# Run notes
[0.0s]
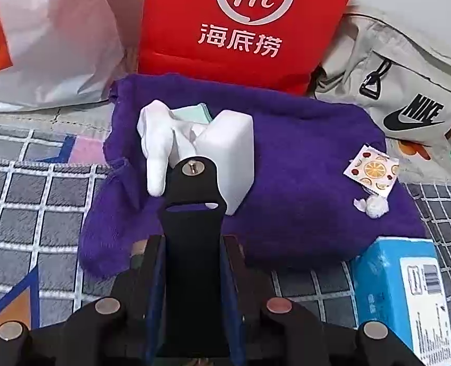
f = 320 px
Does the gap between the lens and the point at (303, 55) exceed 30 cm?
Yep
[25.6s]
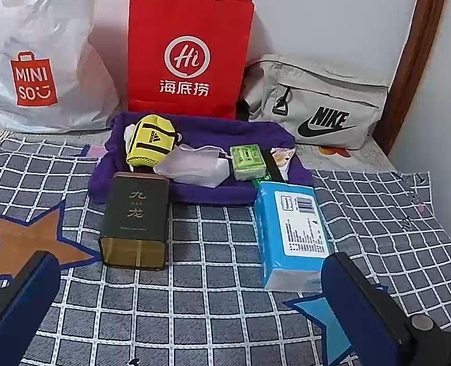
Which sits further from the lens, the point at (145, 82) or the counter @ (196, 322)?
The point at (145, 82)
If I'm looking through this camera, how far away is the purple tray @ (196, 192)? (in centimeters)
~48.0 cm
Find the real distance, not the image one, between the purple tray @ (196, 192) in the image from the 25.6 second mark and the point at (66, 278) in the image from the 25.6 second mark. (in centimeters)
~22.6 cm
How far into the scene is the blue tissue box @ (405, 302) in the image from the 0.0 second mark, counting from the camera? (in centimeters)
~23.7 cm
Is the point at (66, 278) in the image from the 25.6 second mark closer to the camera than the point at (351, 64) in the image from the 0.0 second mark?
Yep
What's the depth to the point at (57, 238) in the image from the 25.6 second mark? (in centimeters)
~38.9 cm
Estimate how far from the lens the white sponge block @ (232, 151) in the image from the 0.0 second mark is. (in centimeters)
~25.2 cm
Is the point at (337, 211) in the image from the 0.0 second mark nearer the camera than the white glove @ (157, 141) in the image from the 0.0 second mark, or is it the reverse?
The white glove @ (157, 141) in the image from the 0.0 second mark
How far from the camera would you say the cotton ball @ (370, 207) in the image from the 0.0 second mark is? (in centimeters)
~34.9 cm
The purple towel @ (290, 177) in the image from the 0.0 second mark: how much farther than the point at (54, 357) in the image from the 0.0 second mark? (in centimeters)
~29.6 cm
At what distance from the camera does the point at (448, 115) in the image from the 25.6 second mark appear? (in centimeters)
~65.8 cm
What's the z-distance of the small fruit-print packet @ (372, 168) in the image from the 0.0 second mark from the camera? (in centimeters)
~37.8 cm
